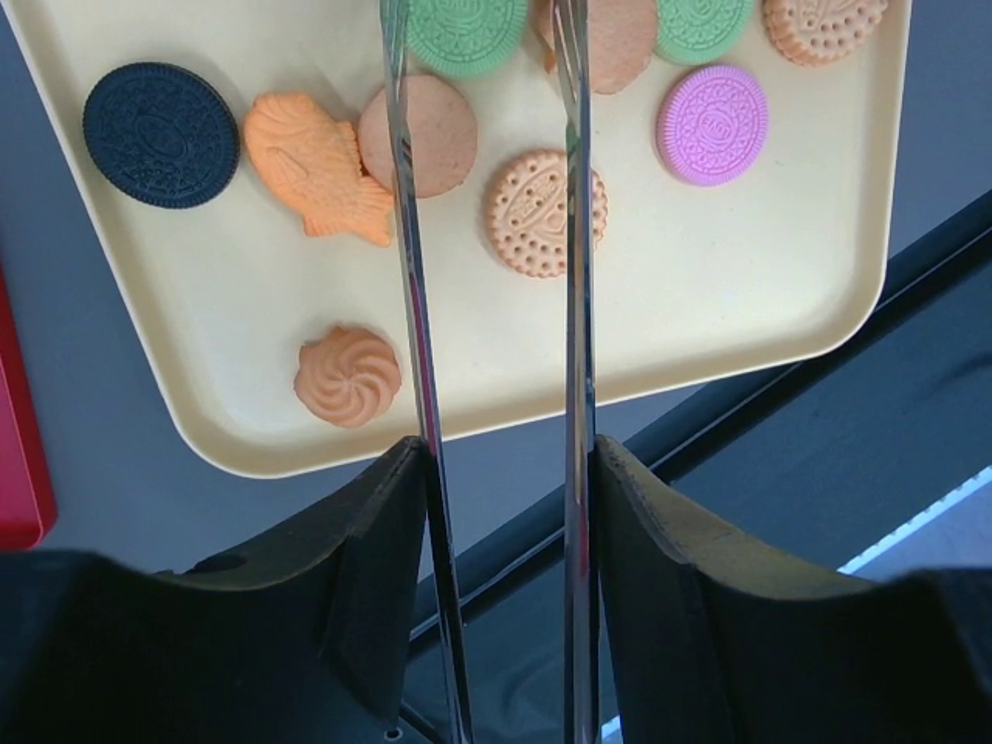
Suppose you stand behind the camera facing the same way. Which shoulder, left or right, is the orange cookie at (x=814, y=31) closer to?
Right.
Would it be wrong to say the green cookie at (x=698, y=30) is in the right half of the picture?
No.
From the camera's view, to sweep the orange cookie at (x=814, y=31) away from the gripper, do you sweep to the left?
No.
